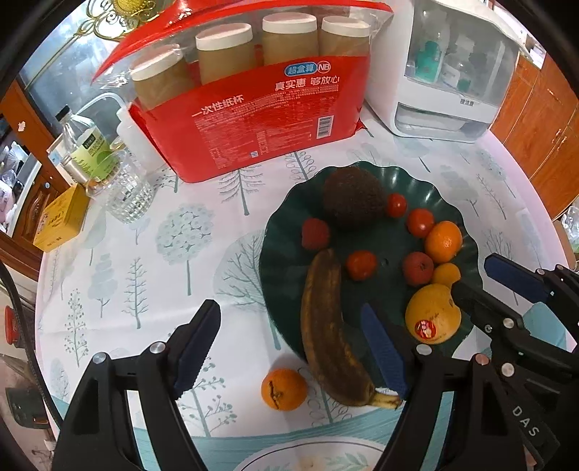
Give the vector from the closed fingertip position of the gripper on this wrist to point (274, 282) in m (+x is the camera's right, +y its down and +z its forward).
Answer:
(-0.012, -0.001, 0.073)

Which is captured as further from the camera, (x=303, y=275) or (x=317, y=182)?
(x=317, y=182)

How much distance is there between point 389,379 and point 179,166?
300mm

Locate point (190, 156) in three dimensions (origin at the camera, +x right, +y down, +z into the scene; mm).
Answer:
(-119, -108, 238)

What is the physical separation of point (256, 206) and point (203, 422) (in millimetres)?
258

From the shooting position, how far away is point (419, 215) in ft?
0.686

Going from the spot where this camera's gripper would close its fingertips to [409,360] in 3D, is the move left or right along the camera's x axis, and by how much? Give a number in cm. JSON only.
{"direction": "right", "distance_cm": 4.6}

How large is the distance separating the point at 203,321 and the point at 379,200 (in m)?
0.188

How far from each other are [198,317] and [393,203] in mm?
220

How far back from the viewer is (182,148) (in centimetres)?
22.1

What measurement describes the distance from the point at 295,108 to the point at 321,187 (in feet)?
0.325

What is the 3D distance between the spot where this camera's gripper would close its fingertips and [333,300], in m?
0.058

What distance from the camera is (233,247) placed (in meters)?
0.246

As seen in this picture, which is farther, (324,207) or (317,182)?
(317,182)

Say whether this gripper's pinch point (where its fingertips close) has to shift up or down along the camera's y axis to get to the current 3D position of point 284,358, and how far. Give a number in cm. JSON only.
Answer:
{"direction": "down", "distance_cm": 7.3}

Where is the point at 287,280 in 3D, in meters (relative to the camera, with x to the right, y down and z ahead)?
(0.000, 0.033, 0.207)

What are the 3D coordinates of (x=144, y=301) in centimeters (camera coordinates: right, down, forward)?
(-17.6, 6.9, 22.6)

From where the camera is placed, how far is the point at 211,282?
0.755 feet

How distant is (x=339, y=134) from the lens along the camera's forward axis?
0.961 feet

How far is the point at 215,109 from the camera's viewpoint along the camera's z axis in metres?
0.188

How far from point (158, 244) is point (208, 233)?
0.247 feet

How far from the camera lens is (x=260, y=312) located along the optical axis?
0.702 ft

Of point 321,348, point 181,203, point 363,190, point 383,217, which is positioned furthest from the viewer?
point 181,203

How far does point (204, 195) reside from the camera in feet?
0.931

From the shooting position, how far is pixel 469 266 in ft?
0.611

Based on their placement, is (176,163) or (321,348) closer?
(321,348)

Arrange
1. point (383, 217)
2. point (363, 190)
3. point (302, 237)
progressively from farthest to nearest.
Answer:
point (383, 217), point (302, 237), point (363, 190)
